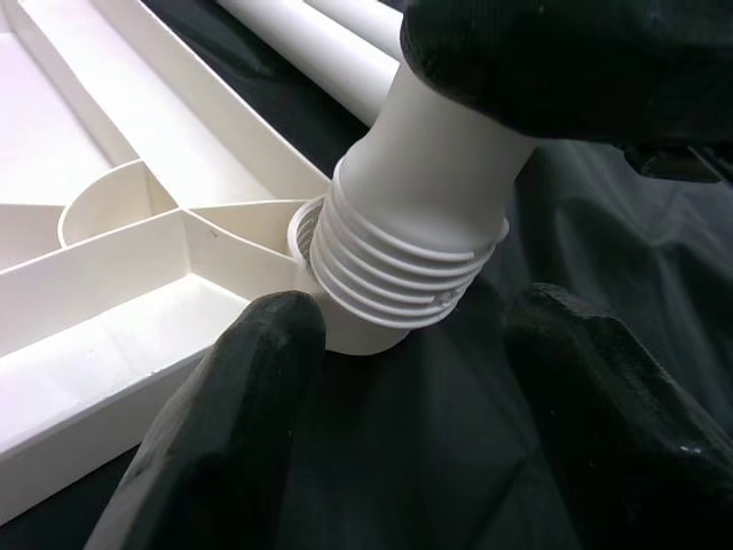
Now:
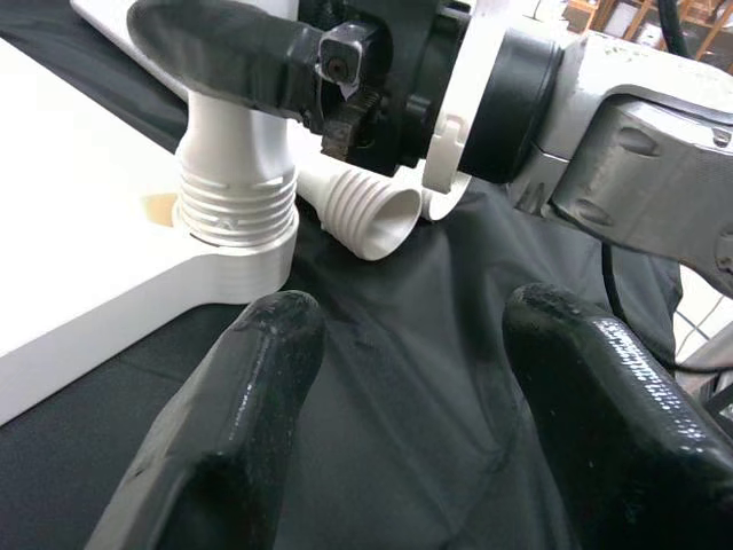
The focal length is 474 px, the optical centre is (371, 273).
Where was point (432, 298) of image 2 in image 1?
hidden
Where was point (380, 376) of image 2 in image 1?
hidden
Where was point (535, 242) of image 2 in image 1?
[609, 178]
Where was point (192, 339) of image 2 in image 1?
hidden
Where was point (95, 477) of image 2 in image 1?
hidden
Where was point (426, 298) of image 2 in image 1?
hidden
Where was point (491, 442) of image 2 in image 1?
hidden
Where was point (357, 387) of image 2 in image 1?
hidden
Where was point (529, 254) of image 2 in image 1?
[603, 190]
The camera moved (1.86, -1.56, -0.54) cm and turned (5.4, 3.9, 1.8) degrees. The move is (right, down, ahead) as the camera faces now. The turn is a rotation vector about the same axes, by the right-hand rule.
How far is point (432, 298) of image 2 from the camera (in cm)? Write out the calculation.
Same point in image 1: hidden, so can't triangulate
Estimated depth ≈ 27.0 cm
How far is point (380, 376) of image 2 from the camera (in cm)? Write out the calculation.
Same point in image 1: hidden, so can't triangulate
Estimated depth ≈ 22.6 cm
